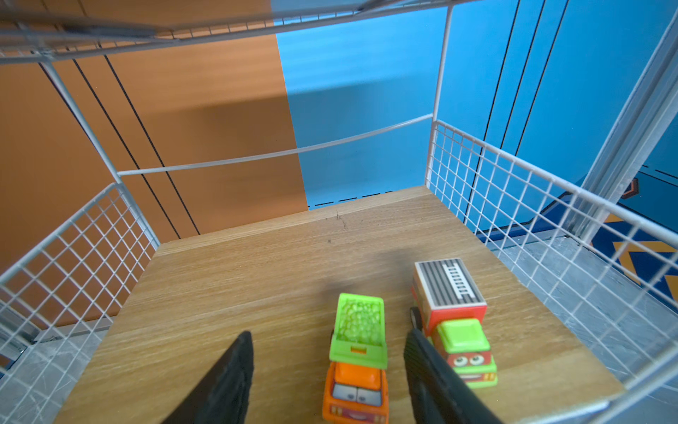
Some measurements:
[INFO] fingertip-to-truck near x=356, y=384 lateral offset (mm; use signs: + is left): -12
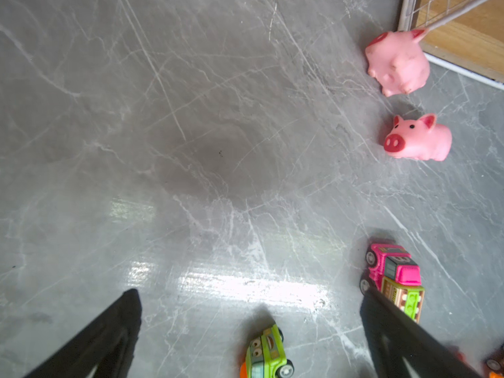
[INFO] fingertip-to-pig near x=420, y=138 lateral offset (mm; positive means left): -117
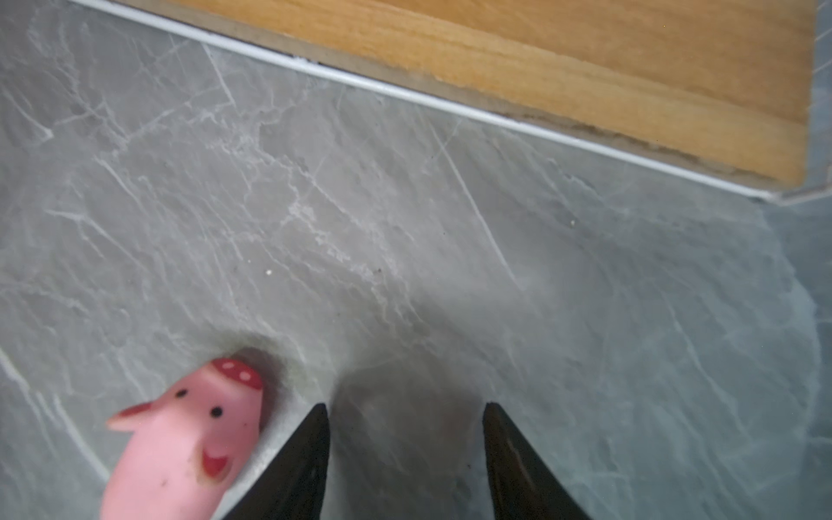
[INFO] fingertip-to-small pale pink plastic pig lateral offset (mm; positive means left): 58
